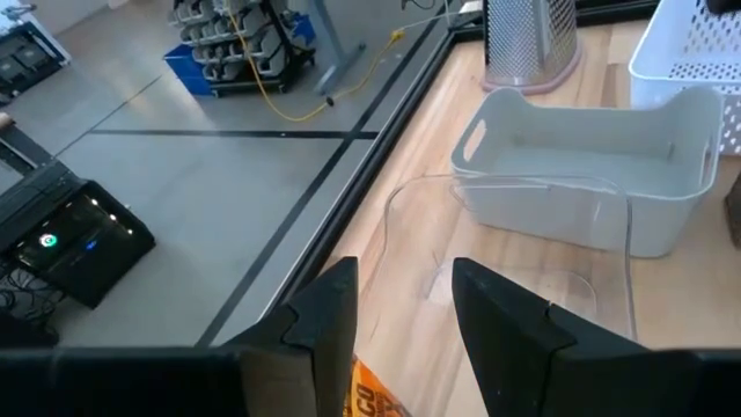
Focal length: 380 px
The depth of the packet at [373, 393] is 213 mm.
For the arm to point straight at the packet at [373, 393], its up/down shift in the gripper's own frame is 115 mm down.
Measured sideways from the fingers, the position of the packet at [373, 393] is 11 mm left.
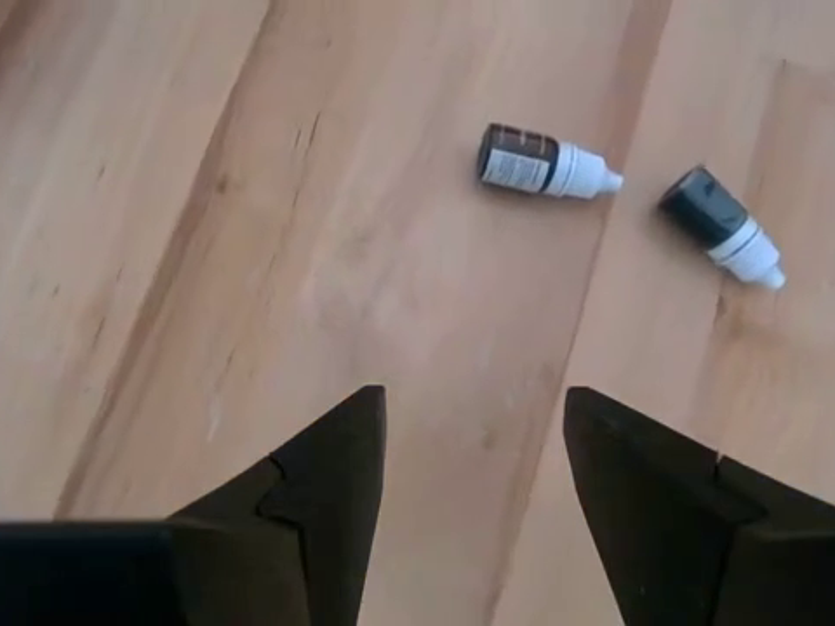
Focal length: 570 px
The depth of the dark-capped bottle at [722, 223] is 190 mm.
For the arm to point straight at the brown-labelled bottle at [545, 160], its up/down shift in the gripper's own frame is 41 mm up.
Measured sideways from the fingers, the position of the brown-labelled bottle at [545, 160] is 29 mm right.
